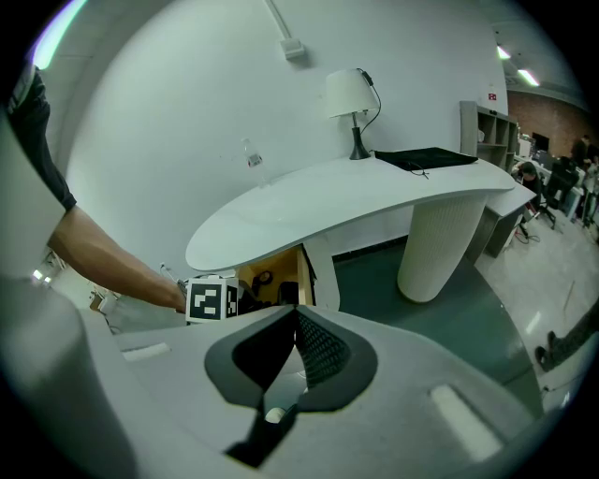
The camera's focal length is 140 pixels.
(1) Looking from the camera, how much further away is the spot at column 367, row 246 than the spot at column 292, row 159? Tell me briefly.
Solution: It's 364 millimetres deeper.
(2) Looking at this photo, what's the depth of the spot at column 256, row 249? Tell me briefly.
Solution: 268 millimetres or so.
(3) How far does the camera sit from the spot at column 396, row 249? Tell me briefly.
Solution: The depth is 987 millimetres.
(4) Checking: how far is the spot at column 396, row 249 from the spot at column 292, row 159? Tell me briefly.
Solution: 995 millimetres or so.
